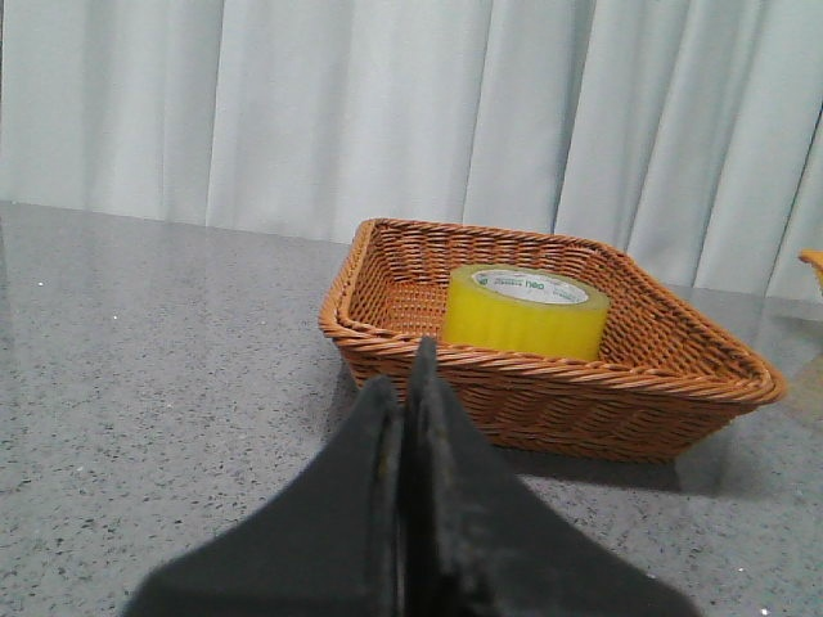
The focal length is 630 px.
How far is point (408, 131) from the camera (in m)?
0.752
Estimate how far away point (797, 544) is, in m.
0.298
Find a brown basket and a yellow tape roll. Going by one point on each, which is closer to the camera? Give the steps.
Brown basket: at (670, 379), depth: about 30.1 cm
Yellow tape roll: at (502, 307), depth: about 39.9 cm
Depths: 30.1 < 39.9
Closer to the camera: brown basket
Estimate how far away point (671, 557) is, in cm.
27.8
